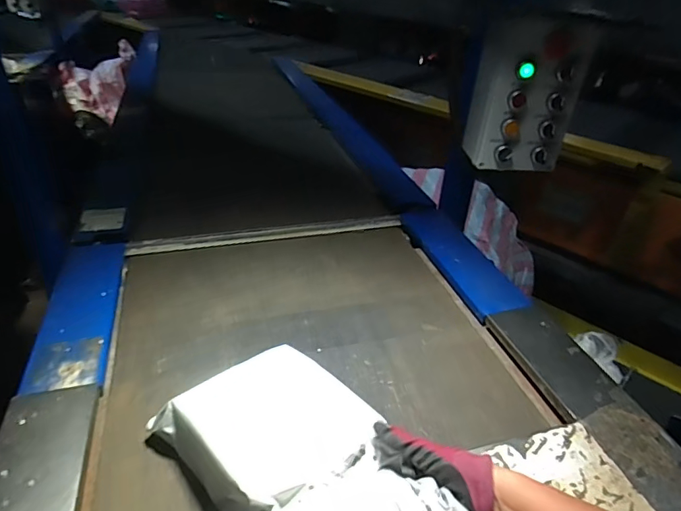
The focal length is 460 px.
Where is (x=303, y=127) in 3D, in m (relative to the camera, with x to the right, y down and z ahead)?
(-0.135, -0.470, 1.693)

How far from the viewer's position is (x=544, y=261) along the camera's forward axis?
1.94 m

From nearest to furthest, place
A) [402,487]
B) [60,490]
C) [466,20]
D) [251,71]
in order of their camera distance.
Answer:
[402,487]
[60,490]
[466,20]
[251,71]

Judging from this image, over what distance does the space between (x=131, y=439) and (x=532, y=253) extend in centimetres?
173.8

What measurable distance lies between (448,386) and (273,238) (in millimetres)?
539

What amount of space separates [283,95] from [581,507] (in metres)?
2.06

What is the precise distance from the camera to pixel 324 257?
3.314ft

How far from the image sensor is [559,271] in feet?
6.30

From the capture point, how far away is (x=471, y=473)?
0.44 m

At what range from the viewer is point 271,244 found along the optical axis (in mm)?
1037

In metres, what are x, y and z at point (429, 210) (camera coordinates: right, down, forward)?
(0.226, -0.114, 1.168)

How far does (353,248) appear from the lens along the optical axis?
3.459 ft

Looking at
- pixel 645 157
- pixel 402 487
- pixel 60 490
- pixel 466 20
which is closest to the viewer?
pixel 402 487

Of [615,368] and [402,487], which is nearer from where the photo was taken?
[402,487]

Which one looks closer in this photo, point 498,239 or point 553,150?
point 553,150

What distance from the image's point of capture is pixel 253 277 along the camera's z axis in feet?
3.00

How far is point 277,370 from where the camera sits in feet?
2.00

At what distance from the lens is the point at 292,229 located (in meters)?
1.10

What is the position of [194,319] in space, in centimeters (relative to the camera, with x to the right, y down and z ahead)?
(-25.6, 11.3, 80.8)

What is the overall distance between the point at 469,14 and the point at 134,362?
0.86 meters

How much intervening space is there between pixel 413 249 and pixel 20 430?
0.77 metres

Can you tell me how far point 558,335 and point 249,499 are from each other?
0.57 meters

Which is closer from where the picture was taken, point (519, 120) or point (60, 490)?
point (60, 490)
